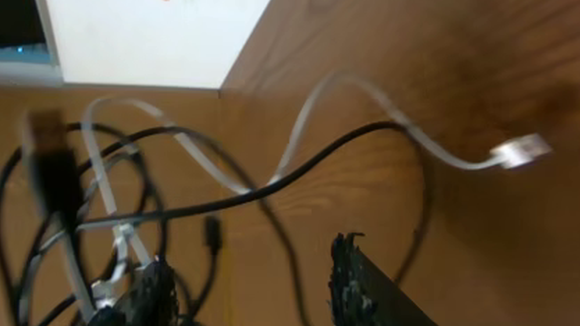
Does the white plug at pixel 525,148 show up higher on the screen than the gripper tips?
Yes.

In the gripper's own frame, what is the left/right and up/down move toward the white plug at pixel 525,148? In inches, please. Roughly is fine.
It's 7 inches right and 2 inches down.

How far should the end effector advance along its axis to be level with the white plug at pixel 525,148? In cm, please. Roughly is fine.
Looks like 17 centimetres.

